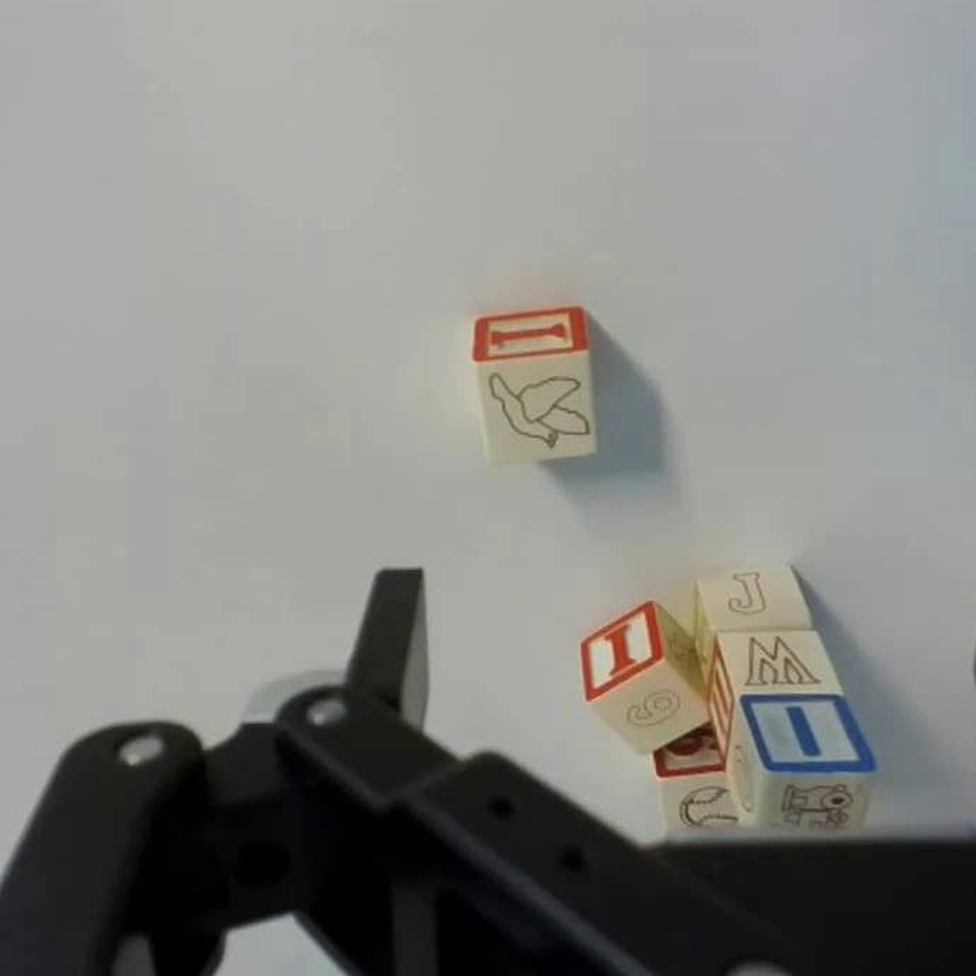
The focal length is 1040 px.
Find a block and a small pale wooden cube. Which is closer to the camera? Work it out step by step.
Block: pixel (531, 344), depth ≈ 26.1 cm
Small pale wooden cube: pixel (751, 599), depth ≈ 31.2 cm
Comparison: 26.1 < 31.2
Closer to the camera: block
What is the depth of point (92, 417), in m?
0.297
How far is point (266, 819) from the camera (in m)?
0.112
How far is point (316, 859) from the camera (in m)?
0.116
